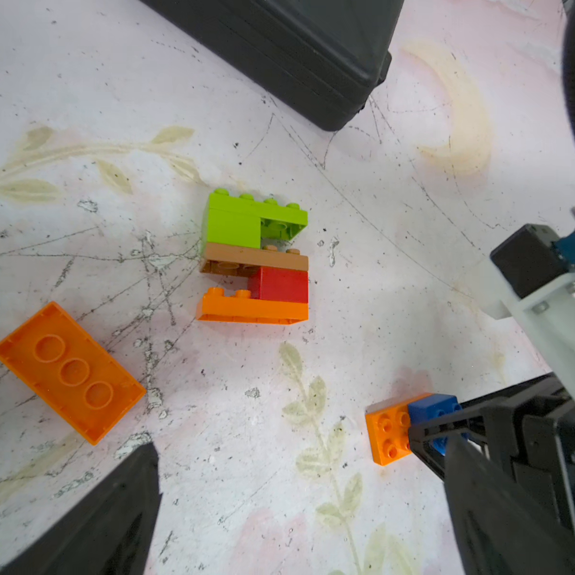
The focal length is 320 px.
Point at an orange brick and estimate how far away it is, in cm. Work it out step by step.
Pixel: (50, 352)
Edges: (21, 325), (119, 419)
Apparent size = sqrt((119 - 21)^2 + (419 - 325)^2) = 136 px
True size: about 6.4 cm
Distance from the camera = focal length * true size / apparent size = 320 * 6.4 / 136 = 15.1 cm
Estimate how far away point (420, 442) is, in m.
0.212
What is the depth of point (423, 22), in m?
0.364
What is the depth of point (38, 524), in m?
0.154
